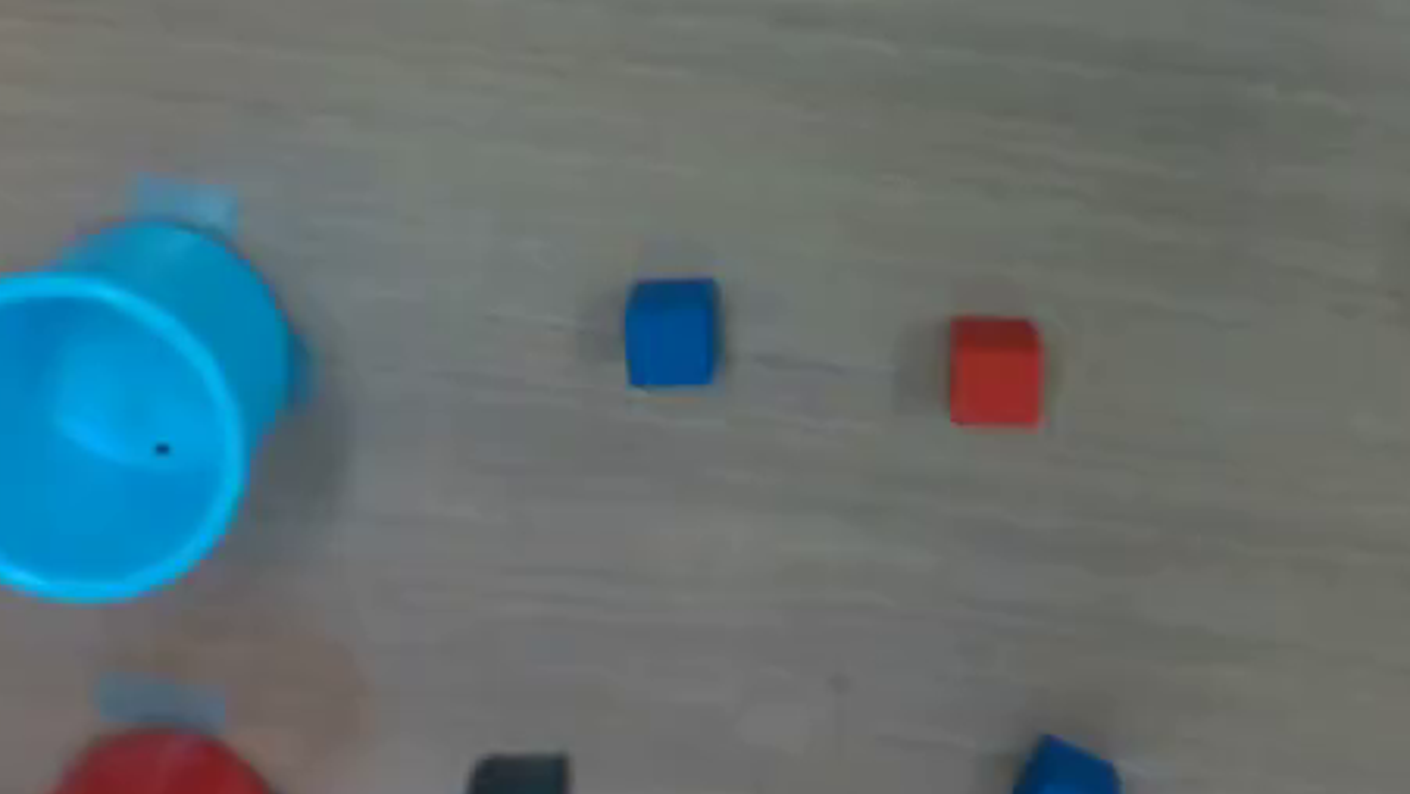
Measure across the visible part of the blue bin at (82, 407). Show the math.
Actual size: about 9.5 cm
Opposite edges: (30, 272), (180, 571)
Apparent size = sqrt((180 - 30)^2 + (571 - 272)^2) = 335 px
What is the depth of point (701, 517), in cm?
61.1
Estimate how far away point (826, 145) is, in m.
0.57
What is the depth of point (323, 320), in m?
0.60
